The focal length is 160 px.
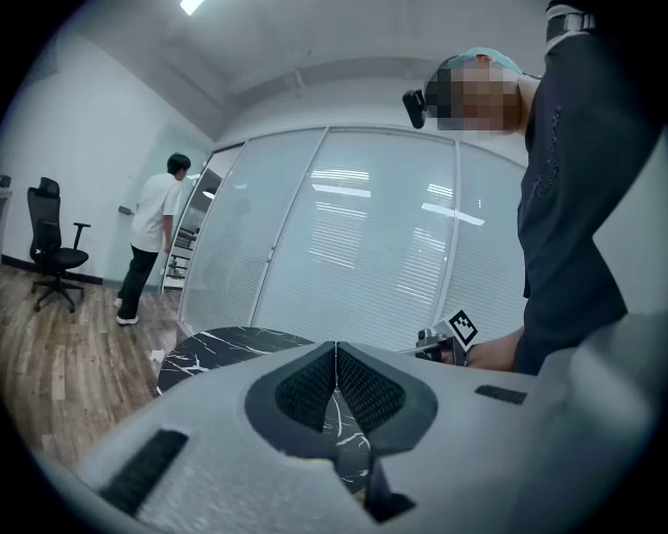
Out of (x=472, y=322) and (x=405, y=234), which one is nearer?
(x=472, y=322)

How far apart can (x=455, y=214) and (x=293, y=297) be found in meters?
1.137

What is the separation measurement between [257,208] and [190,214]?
189.9 centimetres

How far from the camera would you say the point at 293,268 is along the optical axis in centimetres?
101.2

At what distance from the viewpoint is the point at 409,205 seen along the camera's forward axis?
88.6cm

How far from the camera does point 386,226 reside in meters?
0.903

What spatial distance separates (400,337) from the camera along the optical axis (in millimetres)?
778

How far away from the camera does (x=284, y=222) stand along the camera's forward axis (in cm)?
109.1

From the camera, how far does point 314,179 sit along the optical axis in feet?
3.610

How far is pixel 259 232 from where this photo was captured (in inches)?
45.05

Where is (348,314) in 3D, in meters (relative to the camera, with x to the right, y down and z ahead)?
(0.079, 0.280, 0.873)

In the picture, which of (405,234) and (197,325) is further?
(197,325)

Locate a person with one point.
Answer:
(152, 235)

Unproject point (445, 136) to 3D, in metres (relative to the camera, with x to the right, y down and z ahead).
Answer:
(0.879, -1.028, 0.881)

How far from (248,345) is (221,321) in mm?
784

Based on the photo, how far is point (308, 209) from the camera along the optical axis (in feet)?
3.489

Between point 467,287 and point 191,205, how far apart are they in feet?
11.384

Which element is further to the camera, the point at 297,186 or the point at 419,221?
the point at 297,186

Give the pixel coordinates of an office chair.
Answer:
[47,250]
